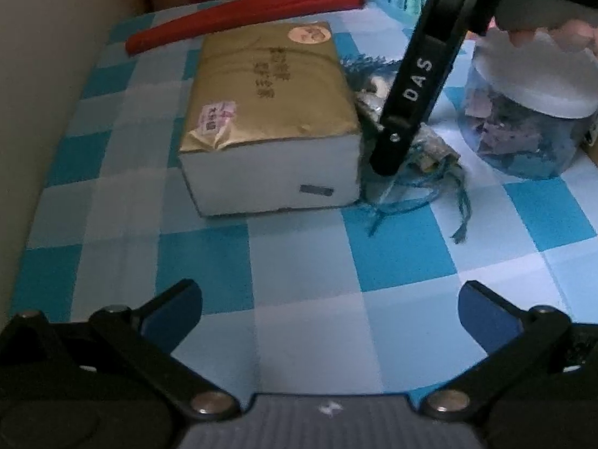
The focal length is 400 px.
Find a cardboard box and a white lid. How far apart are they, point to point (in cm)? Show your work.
Cardboard box: at (273, 134), depth ≈ 19.4 cm
White lid: at (549, 80), depth ≈ 21.5 cm
Difference in the image plane ≈ 16.6 cm
Depth difference = 21.5 - 19.4 = 2.1 cm
Straight-line distance = √(difference in the image plane² + depth difference²) = √(16.6² + 2.1²) = 16.7 cm
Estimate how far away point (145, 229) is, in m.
0.23
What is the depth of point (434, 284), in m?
0.20
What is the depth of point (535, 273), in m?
0.20
